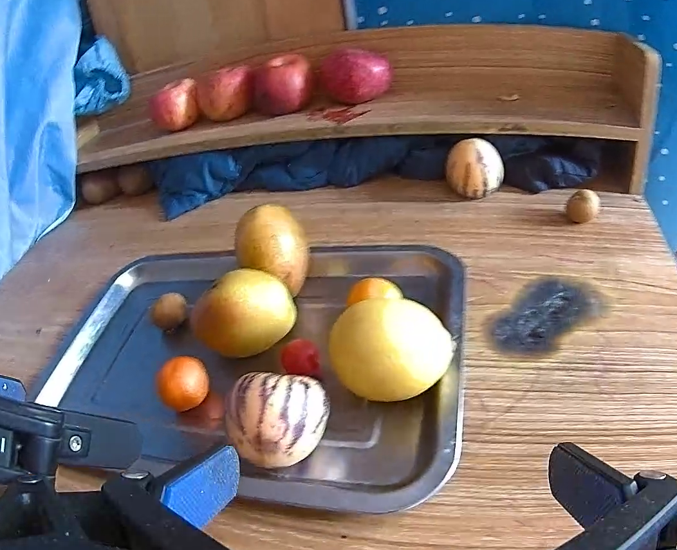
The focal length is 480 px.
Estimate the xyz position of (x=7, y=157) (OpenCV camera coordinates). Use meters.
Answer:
(-0.414, -0.156, 0.483)

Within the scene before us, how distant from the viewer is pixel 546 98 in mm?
411

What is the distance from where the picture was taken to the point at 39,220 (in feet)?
1.77

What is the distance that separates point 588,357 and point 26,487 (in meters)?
0.28

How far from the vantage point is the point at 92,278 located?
436 millimetres

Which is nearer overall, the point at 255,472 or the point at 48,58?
the point at 255,472

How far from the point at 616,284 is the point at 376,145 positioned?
9.89 inches

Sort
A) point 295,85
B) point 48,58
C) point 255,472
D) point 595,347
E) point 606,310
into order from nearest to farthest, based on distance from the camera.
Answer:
point 255,472 → point 595,347 → point 606,310 → point 295,85 → point 48,58

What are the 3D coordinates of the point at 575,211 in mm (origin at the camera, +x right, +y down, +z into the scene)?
(189, -55, 353)

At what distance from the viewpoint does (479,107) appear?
1.358 ft

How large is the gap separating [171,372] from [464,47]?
40.6cm

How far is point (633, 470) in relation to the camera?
19.0 centimetres

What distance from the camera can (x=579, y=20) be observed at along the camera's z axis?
401 millimetres

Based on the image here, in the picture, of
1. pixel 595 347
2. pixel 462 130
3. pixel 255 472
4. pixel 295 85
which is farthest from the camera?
pixel 295 85

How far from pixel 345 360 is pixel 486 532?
4.37 inches

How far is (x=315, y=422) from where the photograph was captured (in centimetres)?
21.8

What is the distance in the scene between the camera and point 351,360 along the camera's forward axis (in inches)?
9.52

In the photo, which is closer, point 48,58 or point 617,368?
point 617,368

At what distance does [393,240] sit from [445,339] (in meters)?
0.16

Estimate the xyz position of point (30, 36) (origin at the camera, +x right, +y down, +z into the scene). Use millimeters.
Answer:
(-413, -324, 482)

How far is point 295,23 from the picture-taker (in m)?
0.49

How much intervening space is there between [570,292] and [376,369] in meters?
0.16

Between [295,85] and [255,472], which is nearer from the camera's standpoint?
[255,472]
